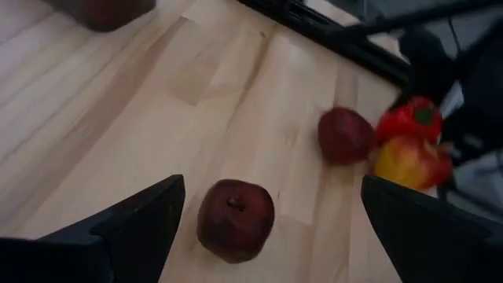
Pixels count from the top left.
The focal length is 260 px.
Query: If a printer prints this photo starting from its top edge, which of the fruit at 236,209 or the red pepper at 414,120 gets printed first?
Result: the red pepper
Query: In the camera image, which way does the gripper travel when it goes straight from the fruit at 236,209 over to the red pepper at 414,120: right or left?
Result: right
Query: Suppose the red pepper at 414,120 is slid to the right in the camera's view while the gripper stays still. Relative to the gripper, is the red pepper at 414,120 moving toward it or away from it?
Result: away from it
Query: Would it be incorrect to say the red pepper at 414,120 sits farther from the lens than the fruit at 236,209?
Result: no
